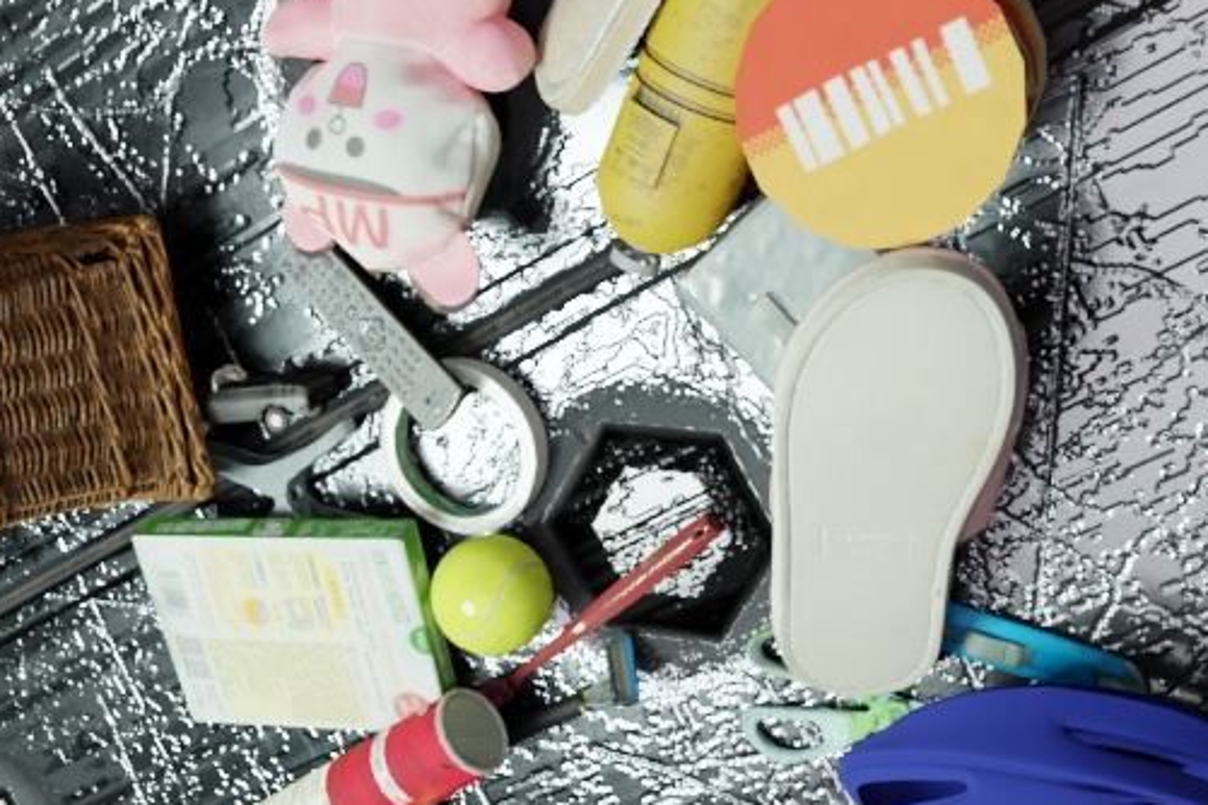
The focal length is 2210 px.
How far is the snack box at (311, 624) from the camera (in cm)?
124.8
